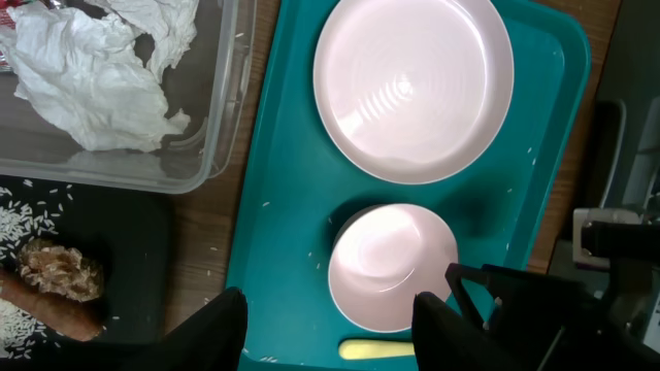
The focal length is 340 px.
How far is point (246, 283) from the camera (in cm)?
31.9
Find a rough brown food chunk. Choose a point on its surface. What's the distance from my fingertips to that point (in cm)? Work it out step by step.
Where the fingertips would meet: pixel (327, 304), depth ~ 9.5 cm
Rough brown food chunk: pixel (56, 269), depth ~ 27.0 cm
Forward = object depth - fingertip depth = 27.0 - 9.5 = 17.5 cm
Right of the fingertips ~ -22.2 cm
Down from the fingertips ~ 3.4 cm
Distance = sqrt(forward**2 + right**2 + down**2) = sqrt(17.5**2 + (-22.2)**2 + 3.4**2) = 28.5 cm
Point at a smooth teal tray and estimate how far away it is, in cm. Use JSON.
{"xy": [307, 190], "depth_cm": 31.4}
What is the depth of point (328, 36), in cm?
28.4
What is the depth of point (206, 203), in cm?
30.3
